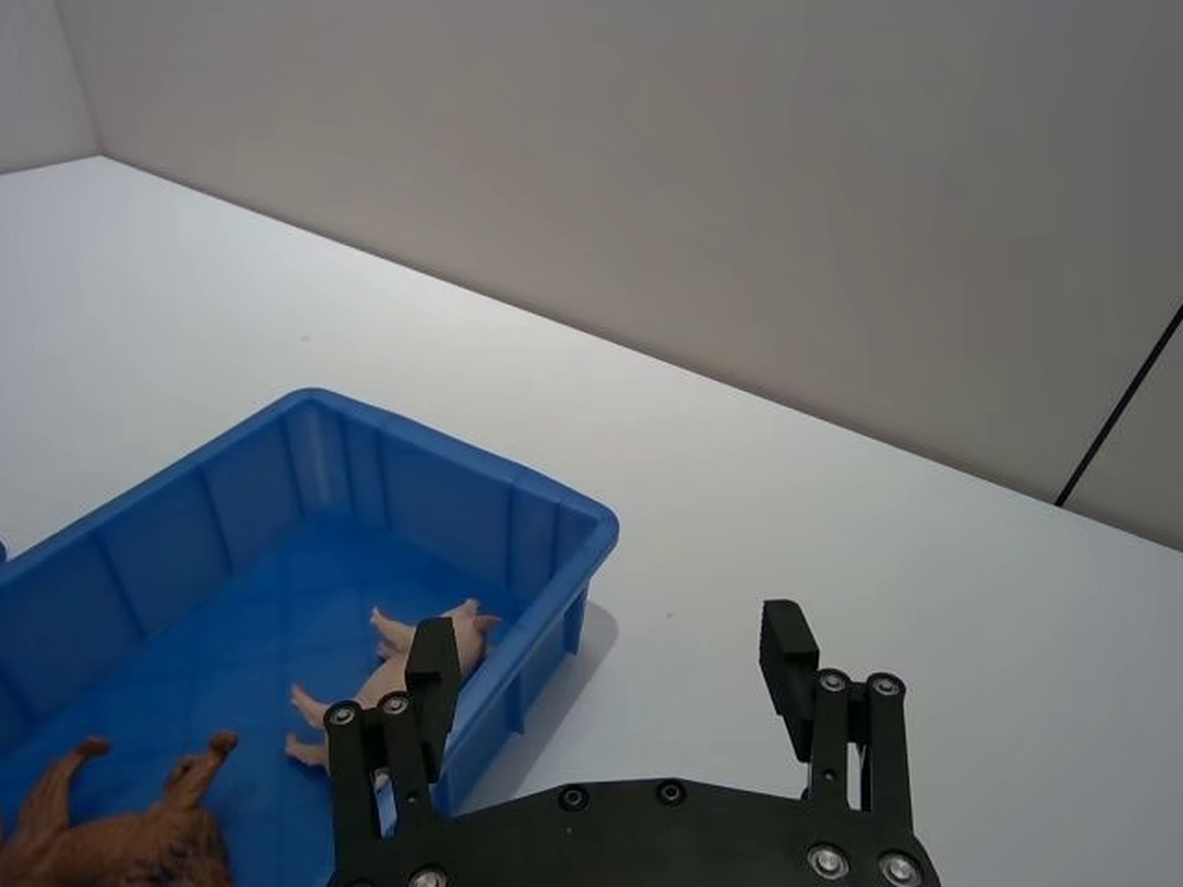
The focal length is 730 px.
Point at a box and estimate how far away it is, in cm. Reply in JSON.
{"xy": [536, 527], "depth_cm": 32.3}
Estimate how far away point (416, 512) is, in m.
0.36
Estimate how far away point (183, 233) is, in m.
0.66
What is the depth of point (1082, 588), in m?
0.40
